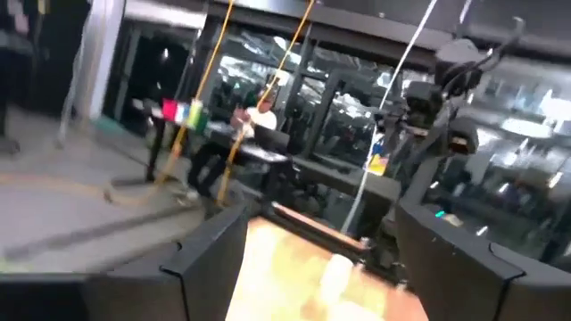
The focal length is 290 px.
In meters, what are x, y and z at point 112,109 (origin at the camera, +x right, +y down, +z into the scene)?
(-2.936, -0.908, 4.798)

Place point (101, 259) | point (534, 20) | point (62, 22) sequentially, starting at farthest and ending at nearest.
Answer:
point (62, 22) > point (534, 20) > point (101, 259)

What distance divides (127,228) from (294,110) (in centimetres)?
231.6

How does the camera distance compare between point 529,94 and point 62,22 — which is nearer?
point 529,94

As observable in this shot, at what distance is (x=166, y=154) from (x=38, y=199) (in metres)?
2.016

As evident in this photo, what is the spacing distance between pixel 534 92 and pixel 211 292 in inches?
146.93

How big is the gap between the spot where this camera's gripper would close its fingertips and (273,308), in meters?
0.436

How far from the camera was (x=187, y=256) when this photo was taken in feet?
0.209

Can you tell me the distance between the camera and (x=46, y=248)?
1.720 metres

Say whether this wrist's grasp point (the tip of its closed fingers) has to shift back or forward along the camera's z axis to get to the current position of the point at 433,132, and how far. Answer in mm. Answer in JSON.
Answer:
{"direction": "forward", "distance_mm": 386}

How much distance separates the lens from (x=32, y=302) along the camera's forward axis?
37mm

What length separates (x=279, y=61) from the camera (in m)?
3.768

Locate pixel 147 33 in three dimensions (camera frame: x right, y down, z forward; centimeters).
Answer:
(-215.2, -199.1, 438.4)

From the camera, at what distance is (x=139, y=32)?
14.530 feet

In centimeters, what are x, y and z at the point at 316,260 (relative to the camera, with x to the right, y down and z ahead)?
(6.8, 23.6, 70.0)

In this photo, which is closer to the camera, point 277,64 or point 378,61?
point 378,61

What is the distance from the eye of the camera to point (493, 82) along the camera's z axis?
2.930 meters

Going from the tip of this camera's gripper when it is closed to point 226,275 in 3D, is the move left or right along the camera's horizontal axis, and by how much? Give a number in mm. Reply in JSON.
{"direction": "left", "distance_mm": 28}

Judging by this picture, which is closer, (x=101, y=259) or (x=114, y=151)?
(x=101, y=259)

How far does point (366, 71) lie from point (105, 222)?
302.2cm

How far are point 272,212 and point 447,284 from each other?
0.823 metres

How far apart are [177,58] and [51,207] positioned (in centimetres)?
282.8

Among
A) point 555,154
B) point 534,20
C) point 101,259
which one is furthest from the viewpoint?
point 555,154

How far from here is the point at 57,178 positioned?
2.609 m

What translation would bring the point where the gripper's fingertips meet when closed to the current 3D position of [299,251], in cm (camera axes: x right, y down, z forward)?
(1.7, 20.1, 60.9)

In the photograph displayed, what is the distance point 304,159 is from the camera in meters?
1.295

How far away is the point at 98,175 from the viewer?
2976 mm
